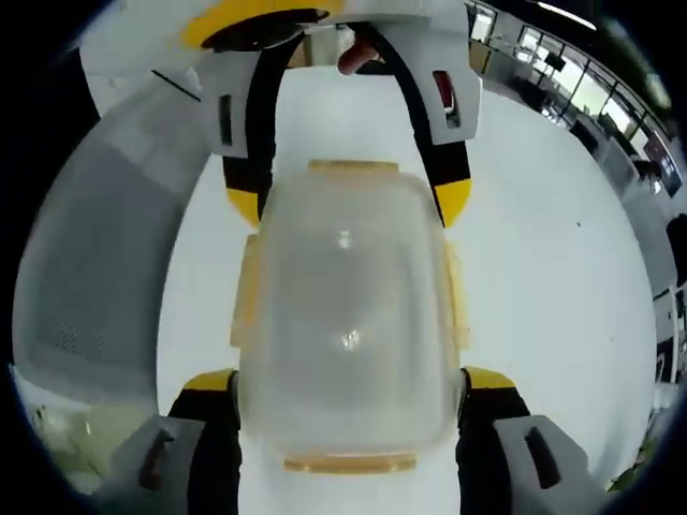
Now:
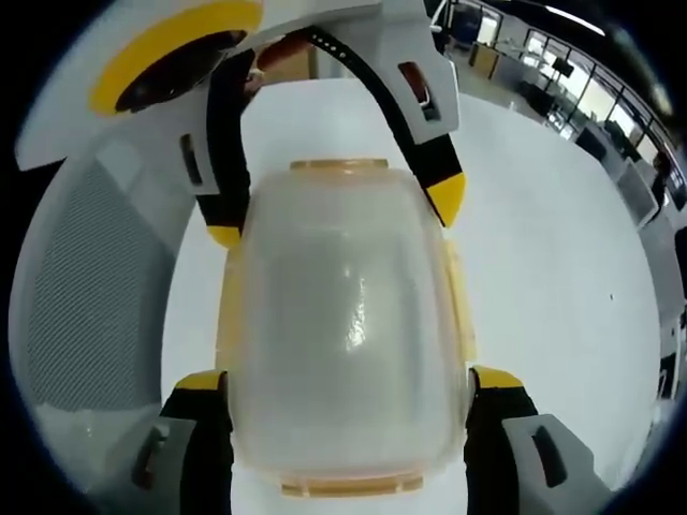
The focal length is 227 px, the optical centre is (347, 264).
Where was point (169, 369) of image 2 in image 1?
[180, 245]
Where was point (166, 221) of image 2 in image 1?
[193, 155]
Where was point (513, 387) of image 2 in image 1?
on the gripper
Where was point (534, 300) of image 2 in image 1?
[484, 197]
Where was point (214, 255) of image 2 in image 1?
hidden
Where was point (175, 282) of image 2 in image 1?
[198, 187]
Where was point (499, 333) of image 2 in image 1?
hidden
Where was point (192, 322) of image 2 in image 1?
[209, 207]
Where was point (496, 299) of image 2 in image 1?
hidden
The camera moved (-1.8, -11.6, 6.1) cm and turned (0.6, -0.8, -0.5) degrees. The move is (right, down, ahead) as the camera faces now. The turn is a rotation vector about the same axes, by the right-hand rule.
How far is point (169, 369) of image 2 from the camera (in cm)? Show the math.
Match in image 1: (180, 245)
Lens distortion: too large to triangulate
Estimated depth ≈ 14.1 cm
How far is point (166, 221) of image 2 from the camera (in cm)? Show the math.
Match in image 1: (193, 155)
Lens distortion: too large to triangulate
Estimated depth ≈ 20.1 cm
